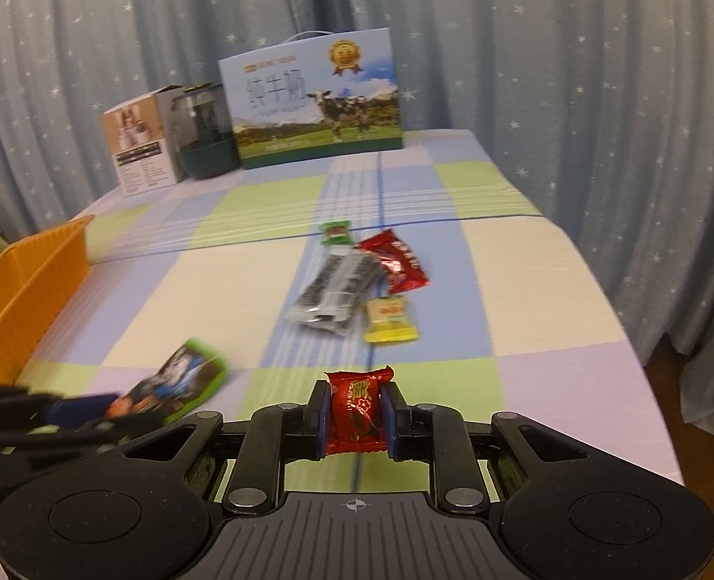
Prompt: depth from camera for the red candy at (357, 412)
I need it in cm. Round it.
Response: about 13 centimetres

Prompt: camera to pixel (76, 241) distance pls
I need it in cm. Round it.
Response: about 34 centimetres

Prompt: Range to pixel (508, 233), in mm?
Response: about 314 millimetres

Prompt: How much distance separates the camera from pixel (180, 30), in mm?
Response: about 611 millimetres

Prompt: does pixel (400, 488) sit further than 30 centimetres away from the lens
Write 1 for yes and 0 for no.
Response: 0

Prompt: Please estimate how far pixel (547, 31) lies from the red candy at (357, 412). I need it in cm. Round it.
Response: about 80 centimetres

